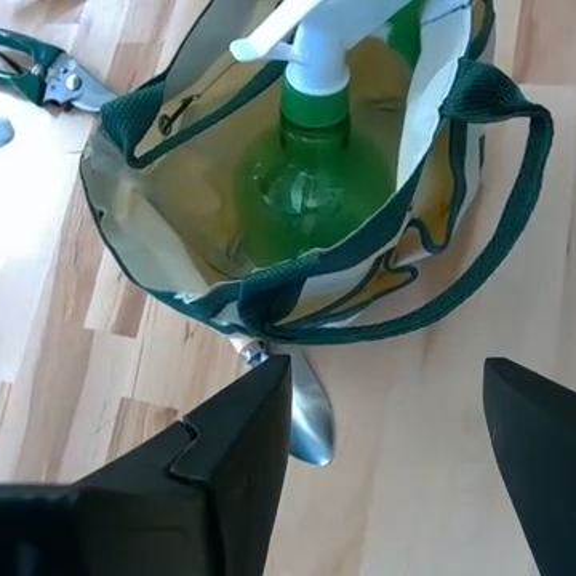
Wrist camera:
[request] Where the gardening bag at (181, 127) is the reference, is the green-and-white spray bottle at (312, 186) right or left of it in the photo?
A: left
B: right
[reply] B: right
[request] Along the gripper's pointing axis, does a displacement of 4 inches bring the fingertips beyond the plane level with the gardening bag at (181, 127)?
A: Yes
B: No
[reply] B: No
